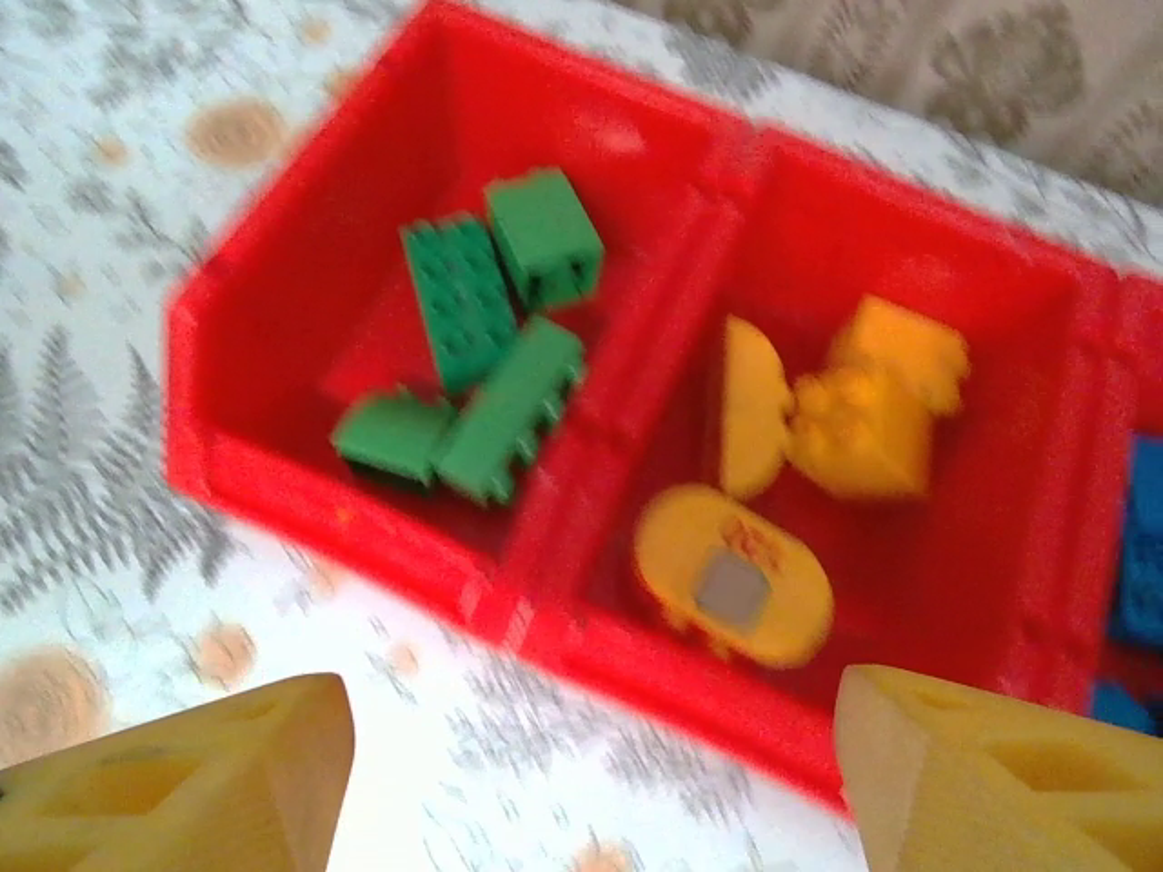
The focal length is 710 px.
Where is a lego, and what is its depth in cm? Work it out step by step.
Pixel: (482, 355)
Edge pixels: (421, 312), (508, 290)
Apparent size = √((508 - 421)² + (312 - 290)²) = 90 px
Real size ≈ 3.2 cm
Depth = focal length × real size / apparent size = 710 × 3.2 / 90 = 25.2 cm
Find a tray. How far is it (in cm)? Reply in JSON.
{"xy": [309, 518], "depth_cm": 21.4}
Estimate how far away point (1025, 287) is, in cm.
22.6
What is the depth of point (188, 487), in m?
0.219
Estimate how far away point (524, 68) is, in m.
0.240
